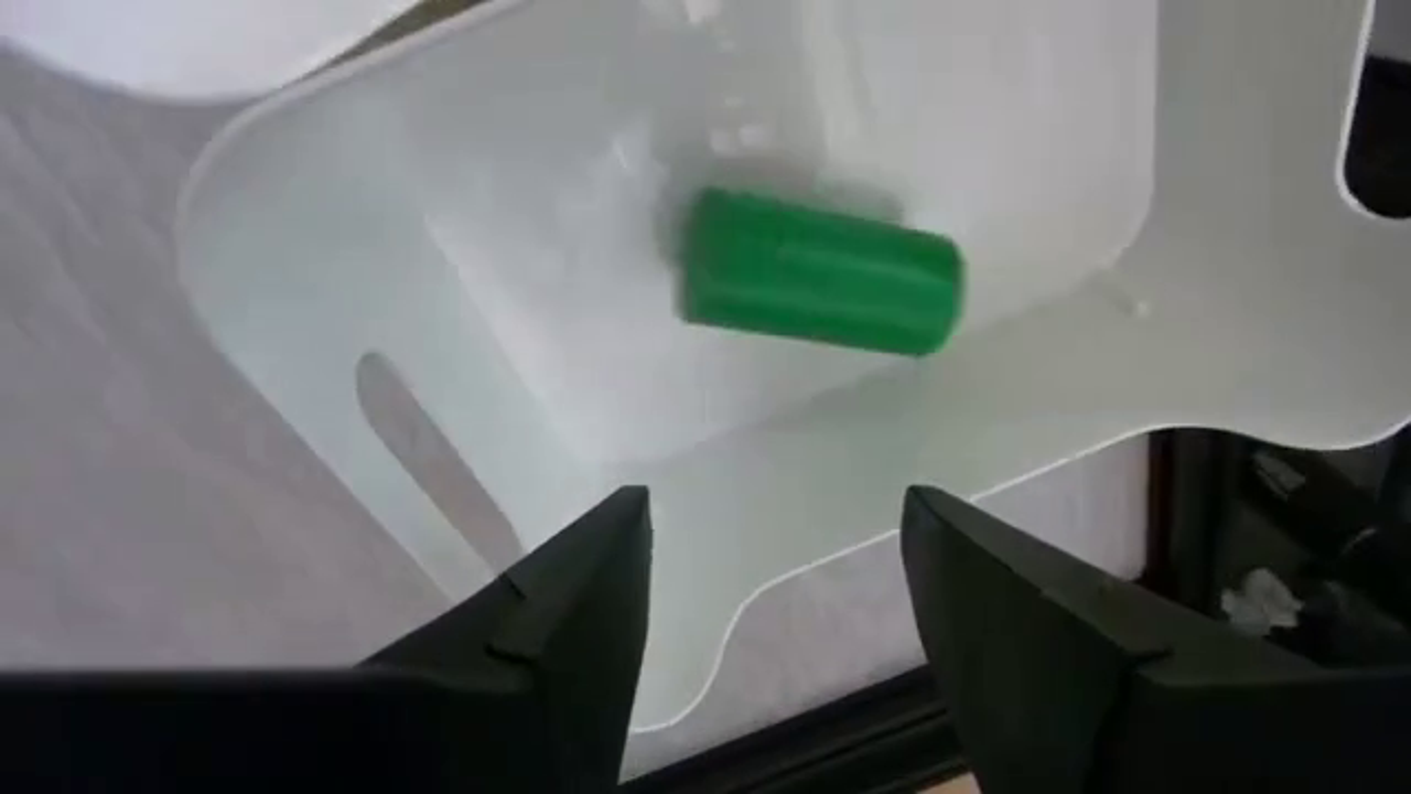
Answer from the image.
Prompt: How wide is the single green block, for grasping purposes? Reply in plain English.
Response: A grasp on the single green block requires a jaw opening of about 3.1 centimeters.

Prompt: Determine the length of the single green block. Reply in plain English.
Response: Lengthwise, the single green block comes in at around 7.0 centimeters.

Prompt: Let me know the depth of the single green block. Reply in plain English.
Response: Along the camera's viewing axis, the single green block is 16.5 centimeters out.

